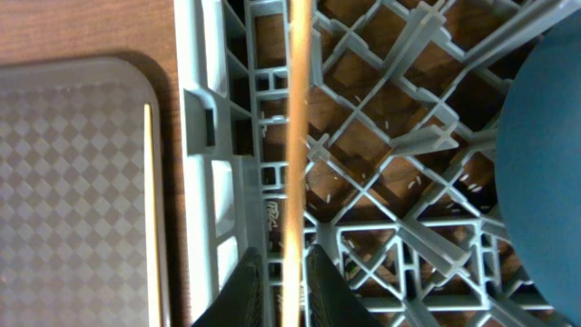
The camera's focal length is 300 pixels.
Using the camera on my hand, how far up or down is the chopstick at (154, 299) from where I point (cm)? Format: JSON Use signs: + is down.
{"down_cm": 12.3}

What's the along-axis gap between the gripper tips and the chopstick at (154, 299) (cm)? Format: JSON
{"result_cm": 9.2}

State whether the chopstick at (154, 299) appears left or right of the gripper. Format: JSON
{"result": "left"}

